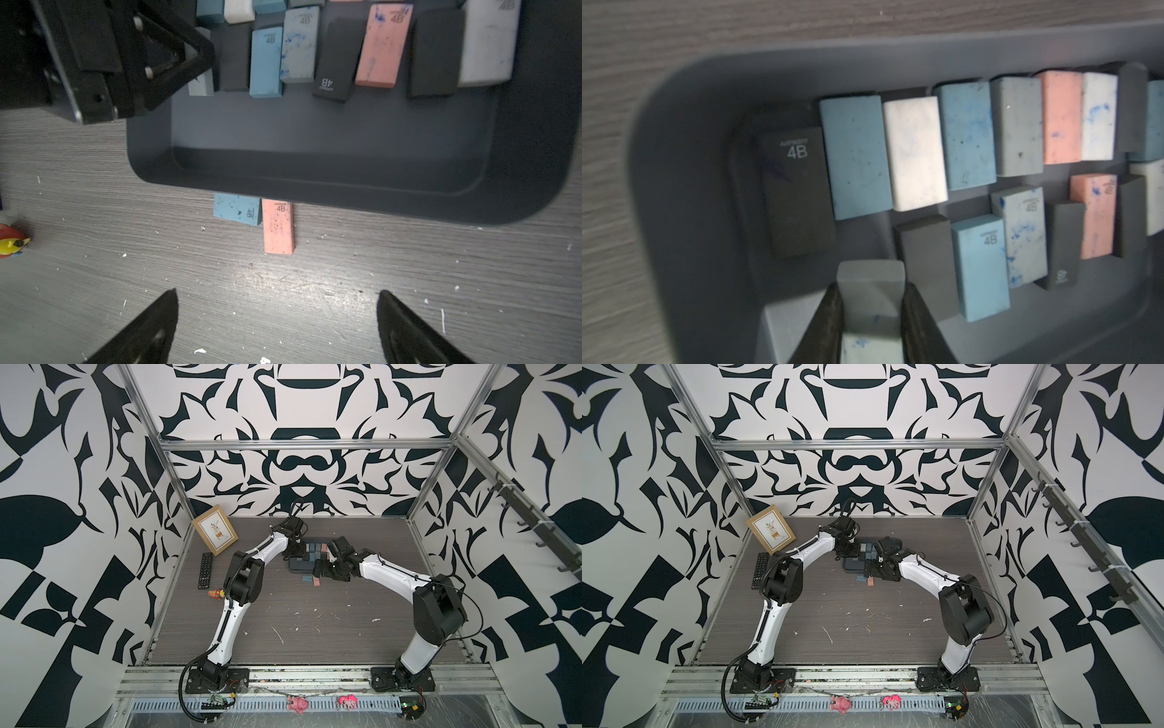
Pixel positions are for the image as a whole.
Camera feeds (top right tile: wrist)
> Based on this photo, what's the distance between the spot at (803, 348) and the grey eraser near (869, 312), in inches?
~1.0 inches
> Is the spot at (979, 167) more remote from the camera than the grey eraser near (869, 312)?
yes
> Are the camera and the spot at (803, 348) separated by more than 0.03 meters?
yes
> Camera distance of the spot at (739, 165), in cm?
~8.9 centimeters
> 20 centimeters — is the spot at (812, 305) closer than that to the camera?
yes
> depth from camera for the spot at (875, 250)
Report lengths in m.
~0.111 meters
